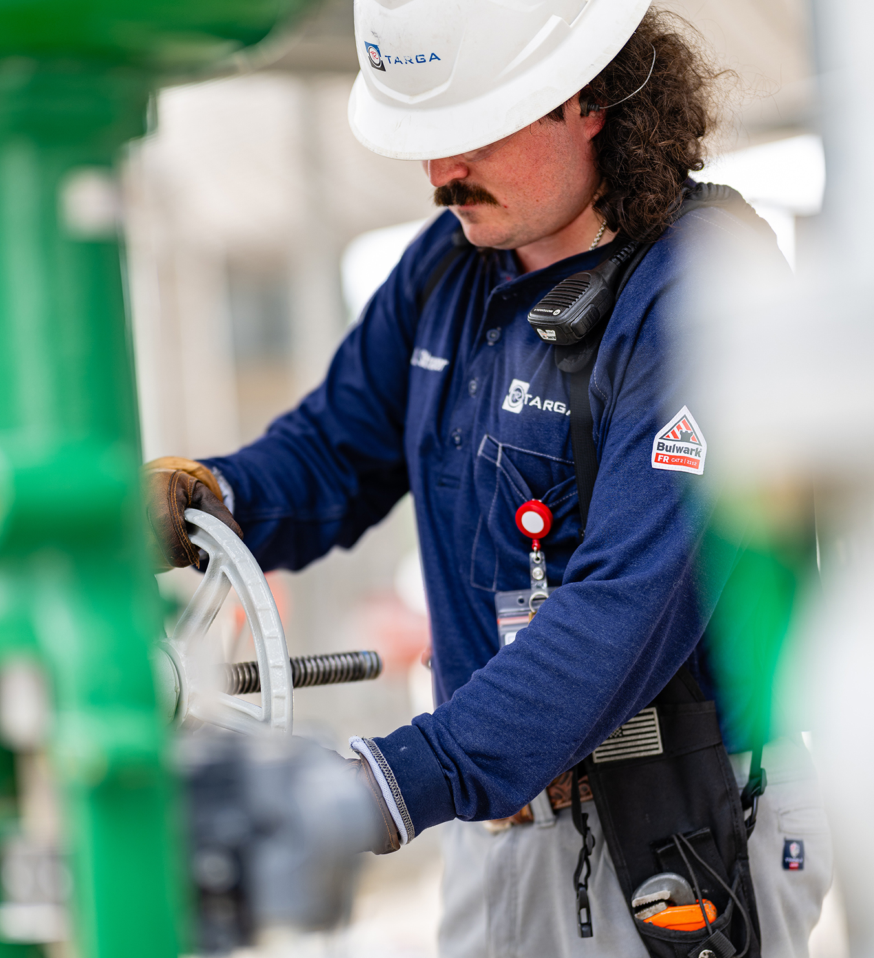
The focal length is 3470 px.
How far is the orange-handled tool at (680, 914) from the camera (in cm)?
295.0
